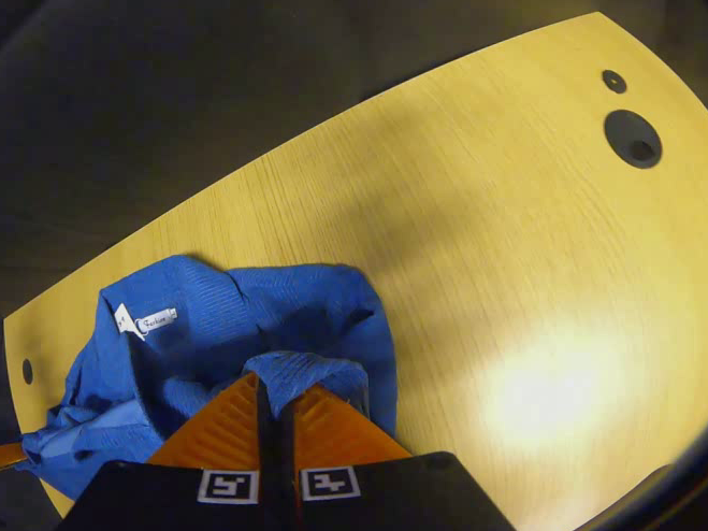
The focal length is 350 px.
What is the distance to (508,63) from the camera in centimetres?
24.4

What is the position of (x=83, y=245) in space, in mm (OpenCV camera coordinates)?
(-308, -19, 307)

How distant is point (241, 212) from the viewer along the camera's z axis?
0.974 feet

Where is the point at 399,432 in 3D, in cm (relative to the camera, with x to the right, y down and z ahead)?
(3.9, 13.4, 22.0)

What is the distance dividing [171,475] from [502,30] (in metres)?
0.377

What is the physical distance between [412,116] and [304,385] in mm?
247

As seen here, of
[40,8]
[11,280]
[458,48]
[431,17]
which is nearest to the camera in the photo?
[40,8]

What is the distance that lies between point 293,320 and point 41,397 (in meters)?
0.519

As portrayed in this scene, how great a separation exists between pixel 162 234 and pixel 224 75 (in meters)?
0.216

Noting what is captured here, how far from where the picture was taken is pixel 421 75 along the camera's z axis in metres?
0.261

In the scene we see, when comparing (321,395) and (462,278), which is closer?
(321,395)

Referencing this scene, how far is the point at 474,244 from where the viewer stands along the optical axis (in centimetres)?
23.5

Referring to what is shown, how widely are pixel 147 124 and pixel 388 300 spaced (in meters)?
0.222

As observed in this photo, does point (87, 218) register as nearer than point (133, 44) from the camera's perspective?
No

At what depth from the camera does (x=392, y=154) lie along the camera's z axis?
0.265 metres

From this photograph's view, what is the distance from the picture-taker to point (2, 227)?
200 millimetres

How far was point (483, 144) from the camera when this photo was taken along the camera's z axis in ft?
0.803

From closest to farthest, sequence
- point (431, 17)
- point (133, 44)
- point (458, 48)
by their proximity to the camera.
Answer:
1. point (133, 44)
2. point (431, 17)
3. point (458, 48)

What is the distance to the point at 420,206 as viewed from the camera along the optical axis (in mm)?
252

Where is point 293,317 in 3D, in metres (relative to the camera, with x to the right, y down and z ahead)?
(-0.044, 0.045, 0.255)

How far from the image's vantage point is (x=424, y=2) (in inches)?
6.47

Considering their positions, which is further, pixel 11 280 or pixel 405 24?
pixel 11 280

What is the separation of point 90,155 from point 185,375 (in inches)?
8.87
